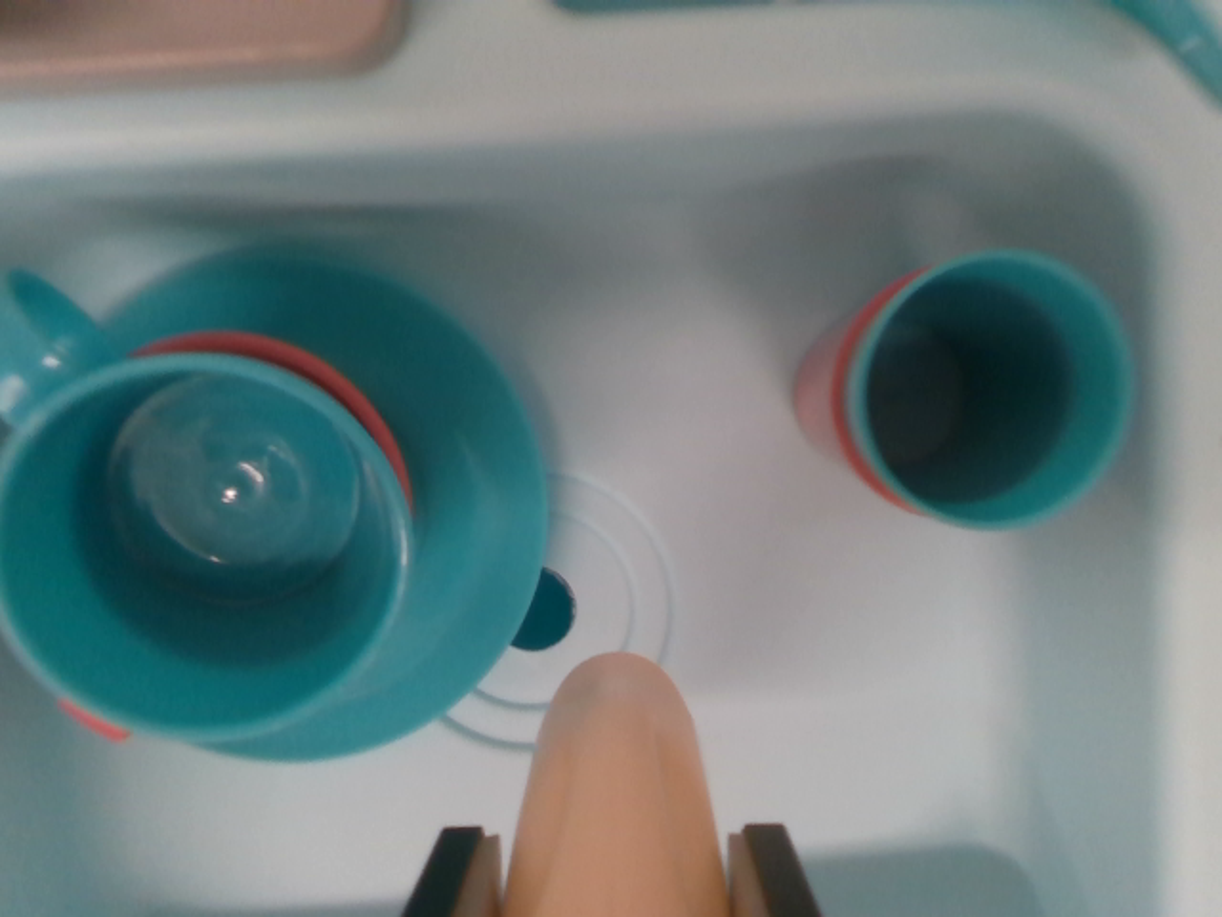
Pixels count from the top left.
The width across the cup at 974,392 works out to 0.04 m.
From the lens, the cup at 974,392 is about 0.22 m away.
